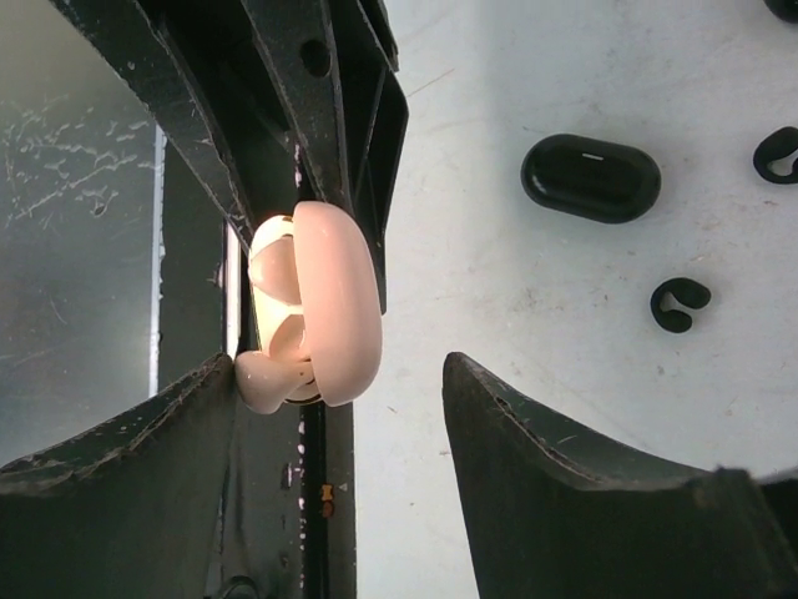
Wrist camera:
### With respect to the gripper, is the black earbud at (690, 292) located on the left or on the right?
Should be right.

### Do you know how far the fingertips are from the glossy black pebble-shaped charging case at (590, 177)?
18.9 centimeters.

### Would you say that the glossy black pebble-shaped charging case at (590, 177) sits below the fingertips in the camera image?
No.

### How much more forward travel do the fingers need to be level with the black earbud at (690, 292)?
About 8.3 centimeters along the axis.

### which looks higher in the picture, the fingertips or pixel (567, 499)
The fingertips are higher in the picture.

